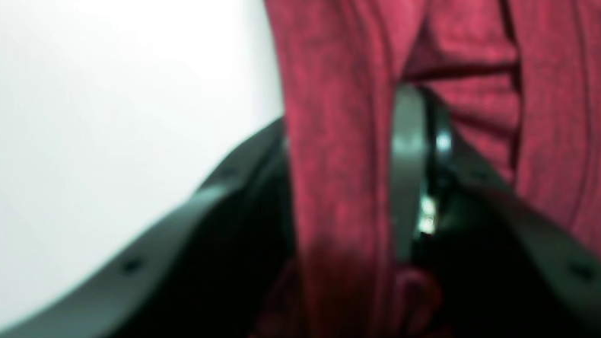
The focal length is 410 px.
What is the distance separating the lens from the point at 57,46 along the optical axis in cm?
11.0

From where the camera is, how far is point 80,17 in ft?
0.36

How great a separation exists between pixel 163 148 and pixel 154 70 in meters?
0.02

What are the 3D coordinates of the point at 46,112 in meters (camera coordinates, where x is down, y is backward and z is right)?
(-0.015, -0.112, -0.063)

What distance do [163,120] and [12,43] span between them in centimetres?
3.9

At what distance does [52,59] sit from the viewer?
0.362ft

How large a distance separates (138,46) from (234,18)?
0.03 meters

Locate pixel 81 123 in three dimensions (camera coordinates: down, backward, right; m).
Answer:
(-0.012, -0.114, -0.056)

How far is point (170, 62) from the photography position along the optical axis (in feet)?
0.37

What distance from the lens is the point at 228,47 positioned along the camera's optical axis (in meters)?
0.11

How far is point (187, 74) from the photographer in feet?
0.38

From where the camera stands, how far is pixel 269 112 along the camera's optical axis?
0.388ft

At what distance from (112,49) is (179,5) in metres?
0.02

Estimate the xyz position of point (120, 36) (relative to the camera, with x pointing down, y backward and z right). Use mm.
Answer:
(-34, -111, -46)

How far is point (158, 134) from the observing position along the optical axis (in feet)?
0.38

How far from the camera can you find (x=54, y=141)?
114mm

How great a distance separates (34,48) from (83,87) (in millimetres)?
14

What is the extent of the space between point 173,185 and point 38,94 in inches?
1.55
